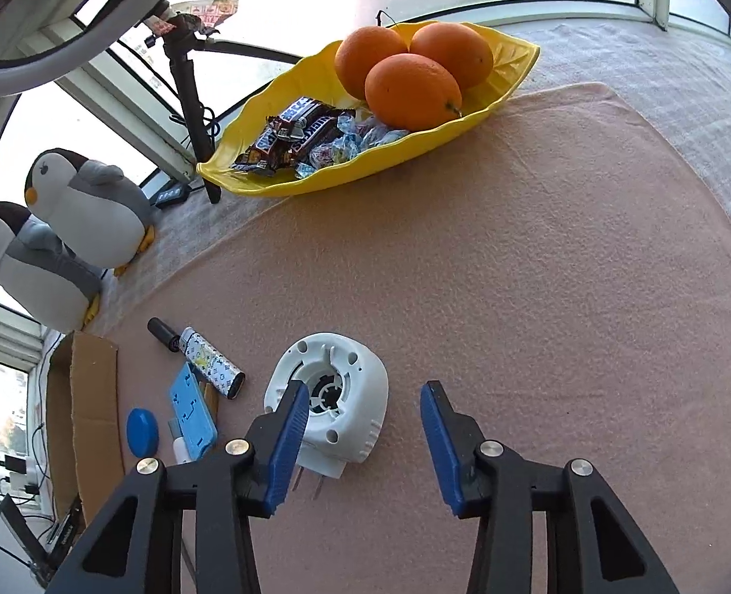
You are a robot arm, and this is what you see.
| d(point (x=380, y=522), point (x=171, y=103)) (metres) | 0.488 |
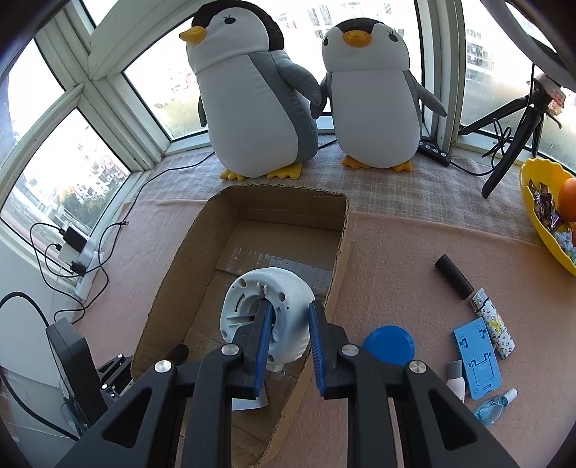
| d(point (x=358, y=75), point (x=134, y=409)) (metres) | 0.310 |
